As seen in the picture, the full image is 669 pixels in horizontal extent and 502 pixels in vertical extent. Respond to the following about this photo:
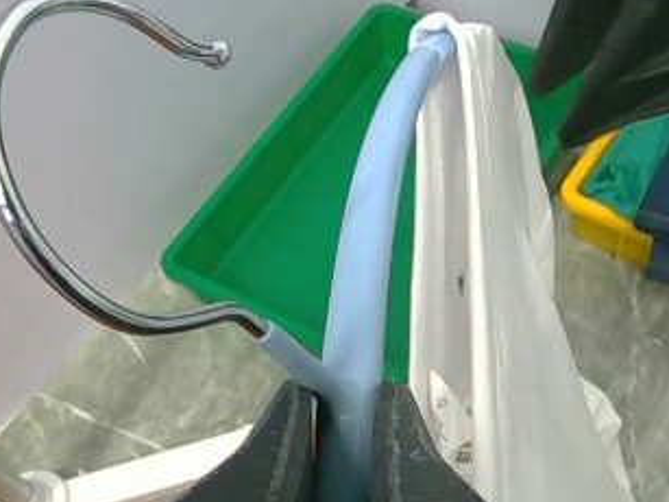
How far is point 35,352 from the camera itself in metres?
0.738

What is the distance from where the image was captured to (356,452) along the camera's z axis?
0.128 meters

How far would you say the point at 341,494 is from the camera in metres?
0.122

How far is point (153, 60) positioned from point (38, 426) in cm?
31.8

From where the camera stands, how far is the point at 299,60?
866 mm

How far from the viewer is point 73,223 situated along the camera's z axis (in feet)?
2.346

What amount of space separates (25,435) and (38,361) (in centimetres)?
6.5

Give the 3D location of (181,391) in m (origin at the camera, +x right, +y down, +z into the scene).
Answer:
(-0.127, 0.118, 0.719)

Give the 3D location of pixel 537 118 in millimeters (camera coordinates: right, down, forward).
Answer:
(198, -128, 827)

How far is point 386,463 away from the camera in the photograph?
0.103 metres

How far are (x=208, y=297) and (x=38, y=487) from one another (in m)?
0.196

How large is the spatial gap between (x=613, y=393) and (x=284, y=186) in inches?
14.31

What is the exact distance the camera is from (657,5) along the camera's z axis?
0.320 metres

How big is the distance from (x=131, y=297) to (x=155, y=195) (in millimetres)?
96

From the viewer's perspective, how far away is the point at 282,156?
0.816 meters

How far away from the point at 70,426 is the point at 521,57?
528mm

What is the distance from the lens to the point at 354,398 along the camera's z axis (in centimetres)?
13.5

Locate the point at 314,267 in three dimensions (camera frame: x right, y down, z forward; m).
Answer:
(-0.017, 0.015, 0.772)
